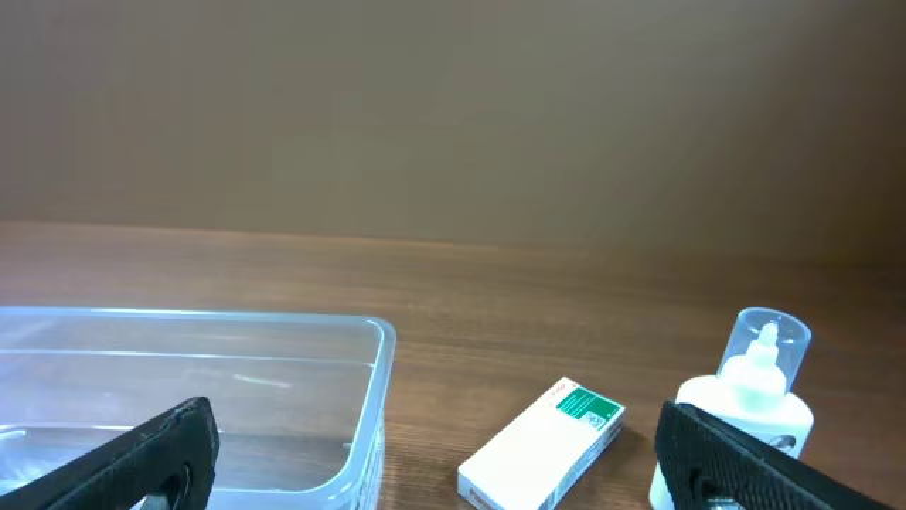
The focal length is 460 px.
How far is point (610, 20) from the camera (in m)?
0.504
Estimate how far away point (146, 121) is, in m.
0.619
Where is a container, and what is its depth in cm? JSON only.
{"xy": [102, 366], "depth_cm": 32.1}
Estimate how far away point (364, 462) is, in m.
0.195
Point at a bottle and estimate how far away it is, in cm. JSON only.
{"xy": [743, 395], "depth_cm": 22.3}
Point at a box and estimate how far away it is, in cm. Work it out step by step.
Pixel: (524, 469)
Opposite edges: (514, 419), (571, 484)
Size in pixels = sqrt((571 - 514)**2 + (484 - 419)**2) = 86 px
Real size ~ 5.2 cm
Distance from the camera = focal length * real size / size in pixels = 460 * 5.2 / 86 = 27.8 cm
